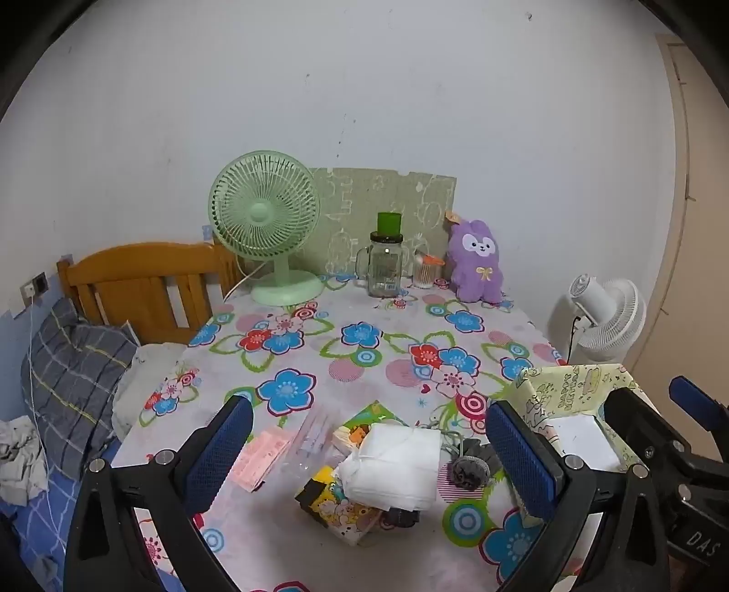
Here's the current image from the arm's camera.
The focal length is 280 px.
Which lies at a shorter distance from the camera: the spot at column 244, row 305 or the spot at column 575, row 286?
spot at column 244, row 305
please estimate depth for the spot at column 428, row 400
Measure in mm. A rough figure will do. Number only.
362
i need the depth for the spot at column 397, row 436
Measure in mm. A rough figure will do. Number only.
234
Less than 1700 mm between the lens and the spot at column 357, row 229?
Yes
What's the range from the camera to the spot at column 388, row 450 (mm)? A rough figure will do. Number only.
217
How far is the spot at column 367, row 531 from me, looking through this camera (mm)? A rough figure will do. Number only.
192
